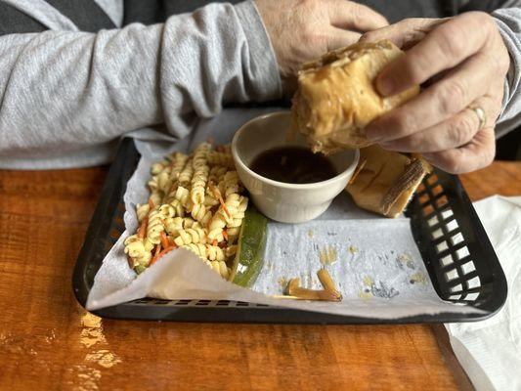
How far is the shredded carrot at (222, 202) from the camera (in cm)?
33.6
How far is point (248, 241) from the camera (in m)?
0.323
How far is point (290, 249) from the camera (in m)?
0.324
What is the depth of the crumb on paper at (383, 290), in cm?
31.6
